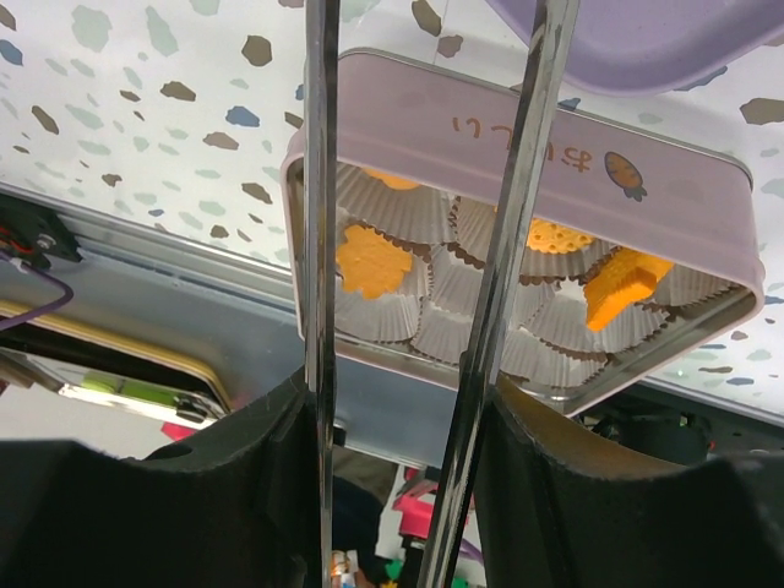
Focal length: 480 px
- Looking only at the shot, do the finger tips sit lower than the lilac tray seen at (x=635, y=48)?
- yes
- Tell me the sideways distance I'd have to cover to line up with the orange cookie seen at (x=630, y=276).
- 9.0 cm right
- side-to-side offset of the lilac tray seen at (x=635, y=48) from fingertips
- 7.7 cm right
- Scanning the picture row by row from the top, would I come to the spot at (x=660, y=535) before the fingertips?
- no
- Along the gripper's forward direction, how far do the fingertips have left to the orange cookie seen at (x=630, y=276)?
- 4.5 cm
